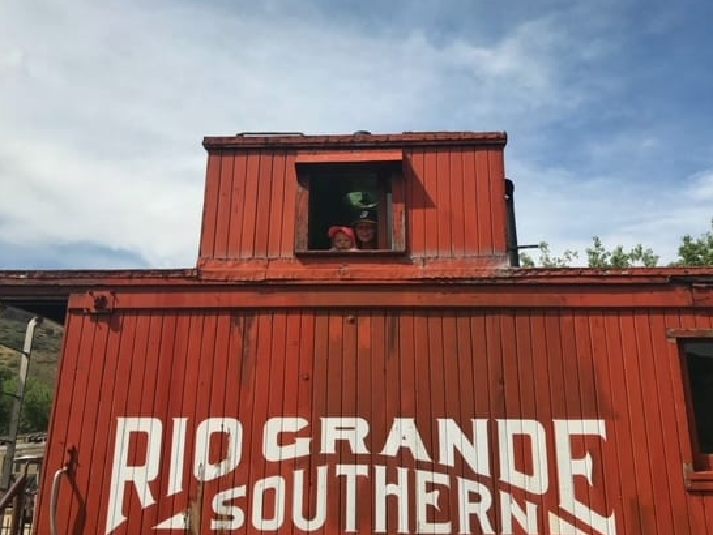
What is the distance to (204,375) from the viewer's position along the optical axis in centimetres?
713

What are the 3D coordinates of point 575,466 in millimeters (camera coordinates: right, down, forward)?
(2352, 2140, 6525)

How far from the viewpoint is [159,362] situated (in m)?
7.23

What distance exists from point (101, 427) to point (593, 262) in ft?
102

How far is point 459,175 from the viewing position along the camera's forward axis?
7.94 meters

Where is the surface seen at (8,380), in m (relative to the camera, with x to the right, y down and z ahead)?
(-29.22, 9.49, 52.21)

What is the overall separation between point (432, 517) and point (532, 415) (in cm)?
154

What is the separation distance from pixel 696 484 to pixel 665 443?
0.49 meters

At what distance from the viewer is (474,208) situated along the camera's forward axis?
7758mm

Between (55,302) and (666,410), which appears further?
(55,302)

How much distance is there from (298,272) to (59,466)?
3449 millimetres

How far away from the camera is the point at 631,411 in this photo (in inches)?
261

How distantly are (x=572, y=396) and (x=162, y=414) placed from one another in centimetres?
462

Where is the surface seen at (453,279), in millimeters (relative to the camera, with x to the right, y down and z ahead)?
(1153, 146, 7247)

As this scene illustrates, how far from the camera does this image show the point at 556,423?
6.66 m

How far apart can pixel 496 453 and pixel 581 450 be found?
911 millimetres

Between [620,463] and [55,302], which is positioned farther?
[55,302]

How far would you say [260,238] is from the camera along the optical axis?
780cm

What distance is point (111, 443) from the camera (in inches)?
274

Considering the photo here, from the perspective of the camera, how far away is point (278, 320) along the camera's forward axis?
23.9ft
